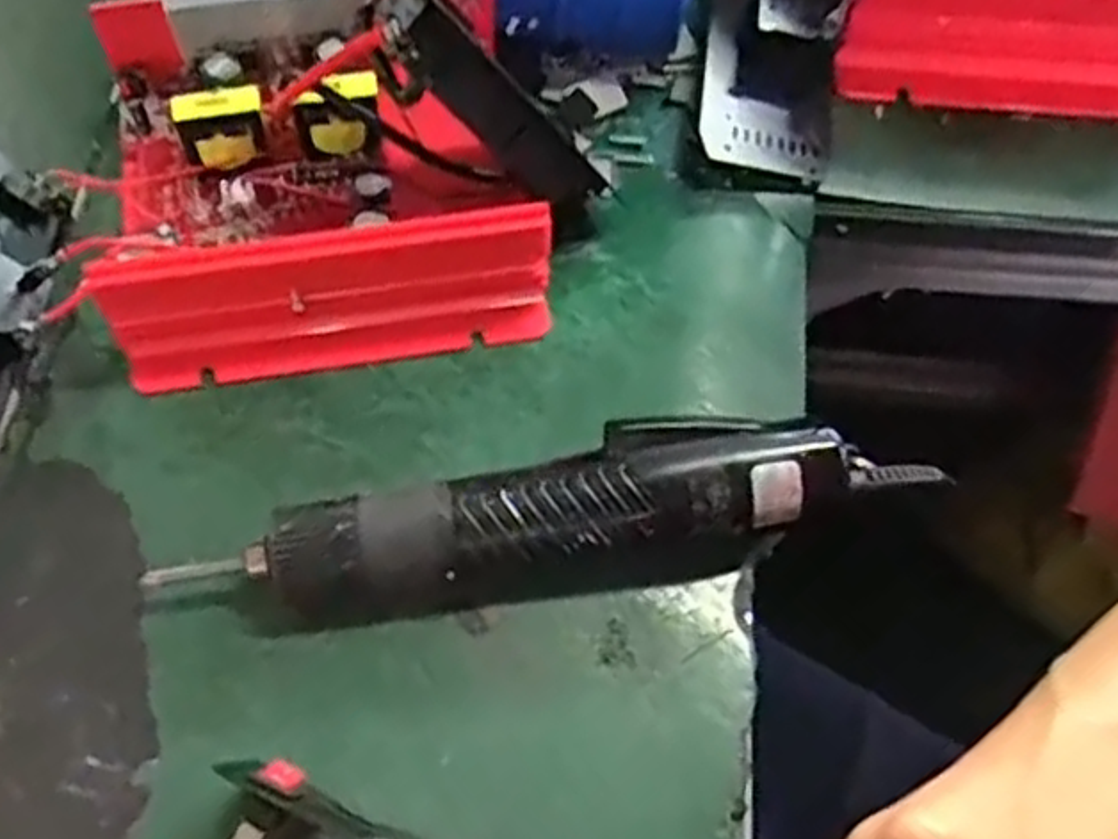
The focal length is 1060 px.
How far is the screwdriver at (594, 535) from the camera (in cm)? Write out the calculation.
Edges: (141, 576), (941, 469)
Real size across the line of sight: about 27.9 cm
Apparent size = sqrt((941 - 141)^2 + (576 - 469)^2) = 807 px
Distance = focal length * real size / apparent size = 1060 * 27.9 / 807 = 36.6 cm
